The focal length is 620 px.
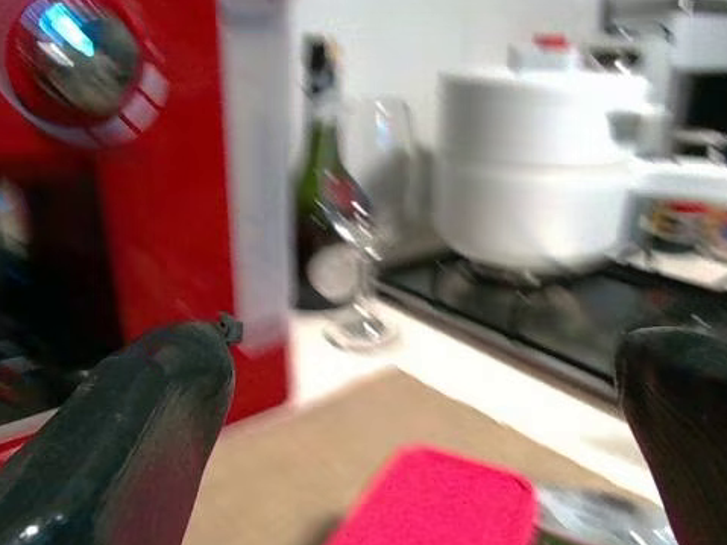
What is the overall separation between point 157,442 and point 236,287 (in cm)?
29.6

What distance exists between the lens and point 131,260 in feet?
1.038

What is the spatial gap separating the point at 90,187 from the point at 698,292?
20.38 inches

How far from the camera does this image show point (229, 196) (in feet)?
1.114

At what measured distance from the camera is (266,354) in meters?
0.391

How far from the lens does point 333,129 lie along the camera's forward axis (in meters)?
0.528

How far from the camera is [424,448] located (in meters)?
0.269

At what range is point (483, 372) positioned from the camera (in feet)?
1.546

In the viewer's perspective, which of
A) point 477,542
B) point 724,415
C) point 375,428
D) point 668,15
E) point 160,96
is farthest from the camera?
point 668,15

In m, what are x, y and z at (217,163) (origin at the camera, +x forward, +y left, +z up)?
(0.328, 0.077, 0.057)

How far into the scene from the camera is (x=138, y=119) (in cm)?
29.3

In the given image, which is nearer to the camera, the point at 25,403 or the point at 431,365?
the point at 25,403

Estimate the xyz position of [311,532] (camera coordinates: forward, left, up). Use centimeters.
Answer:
(30.8, 2.6, -13.1)

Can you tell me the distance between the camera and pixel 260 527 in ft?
1.015

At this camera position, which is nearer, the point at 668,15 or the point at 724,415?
the point at 724,415

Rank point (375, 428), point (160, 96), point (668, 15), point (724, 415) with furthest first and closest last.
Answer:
1. point (668, 15)
2. point (375, 428)
3. point (160, 96)
4. point (724, 415)

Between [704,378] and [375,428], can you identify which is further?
[375,428]

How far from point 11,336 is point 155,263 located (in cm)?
14.6

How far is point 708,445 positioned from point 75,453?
2.82 inches

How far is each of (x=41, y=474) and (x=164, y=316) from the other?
0.287 meters

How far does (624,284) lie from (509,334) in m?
0.161

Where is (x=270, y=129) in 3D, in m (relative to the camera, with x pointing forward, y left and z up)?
(0.354, 0.053, 0.080)

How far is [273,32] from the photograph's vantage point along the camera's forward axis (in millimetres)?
333
